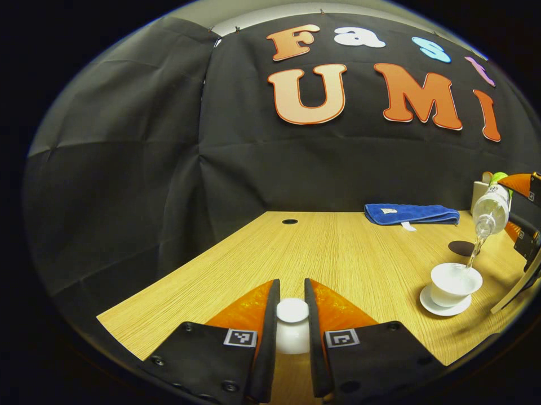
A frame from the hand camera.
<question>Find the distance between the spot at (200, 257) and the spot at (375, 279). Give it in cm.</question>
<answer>35 cm</answer>
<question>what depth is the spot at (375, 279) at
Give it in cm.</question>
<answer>24 cm</answer>
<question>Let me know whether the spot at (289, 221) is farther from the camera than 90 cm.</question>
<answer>nope</answer>
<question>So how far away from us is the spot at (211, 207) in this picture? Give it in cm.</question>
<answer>78 cm</answer>
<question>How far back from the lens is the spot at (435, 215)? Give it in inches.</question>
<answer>16 in</answer>
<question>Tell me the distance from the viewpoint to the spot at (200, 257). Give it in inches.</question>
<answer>14 in</answer>
